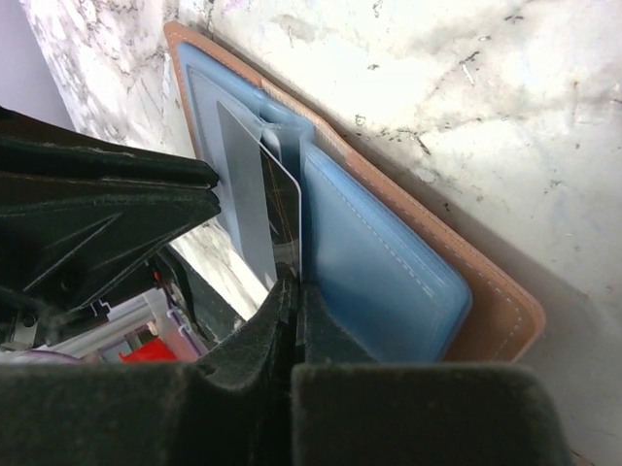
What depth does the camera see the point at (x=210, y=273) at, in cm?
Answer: 31.1 centimetres.
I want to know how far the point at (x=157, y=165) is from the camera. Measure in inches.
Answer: 6.7 inches.
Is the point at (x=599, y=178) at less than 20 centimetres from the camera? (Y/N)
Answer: Y.
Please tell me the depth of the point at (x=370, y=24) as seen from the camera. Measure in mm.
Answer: 92 millimetres.
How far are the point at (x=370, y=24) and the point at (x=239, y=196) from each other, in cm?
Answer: 9.3 centimetres.
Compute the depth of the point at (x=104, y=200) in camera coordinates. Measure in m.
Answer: 0.150 metres.
